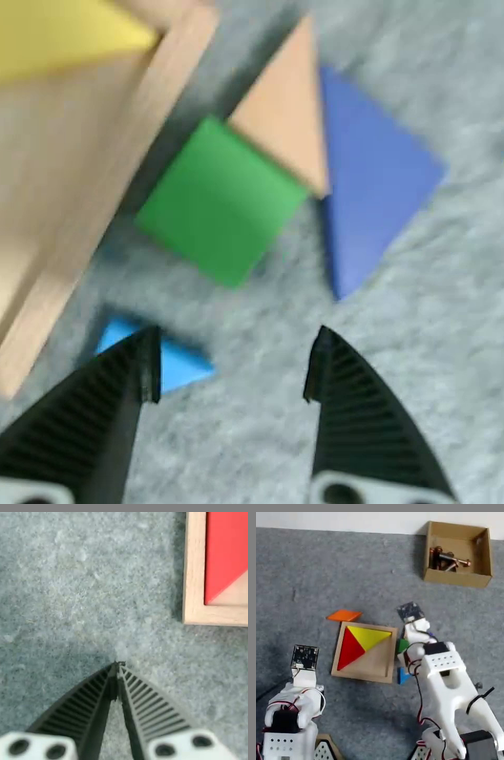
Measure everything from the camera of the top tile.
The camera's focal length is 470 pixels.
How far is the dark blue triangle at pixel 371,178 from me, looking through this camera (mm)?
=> 132 mm from the camera.
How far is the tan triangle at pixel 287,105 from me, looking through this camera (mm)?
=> 129 mm from the camera.
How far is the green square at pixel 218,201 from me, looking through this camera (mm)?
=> 133 mm from the camera.
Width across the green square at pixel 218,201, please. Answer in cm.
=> roughly 3.6 cm
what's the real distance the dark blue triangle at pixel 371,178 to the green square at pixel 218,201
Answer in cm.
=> roughly 4.3 cm
